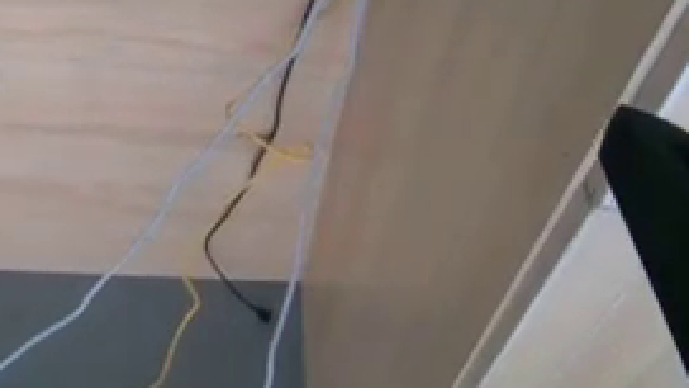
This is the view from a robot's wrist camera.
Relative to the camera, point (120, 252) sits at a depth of 1305 millimeters.
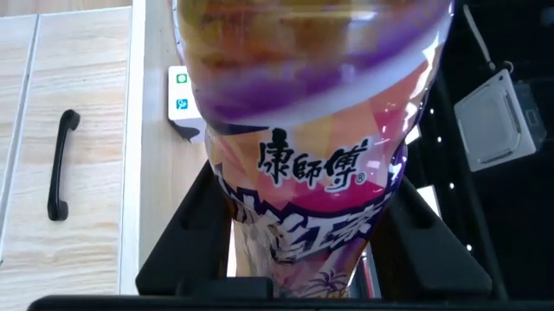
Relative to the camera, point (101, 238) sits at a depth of 270 millimeters.
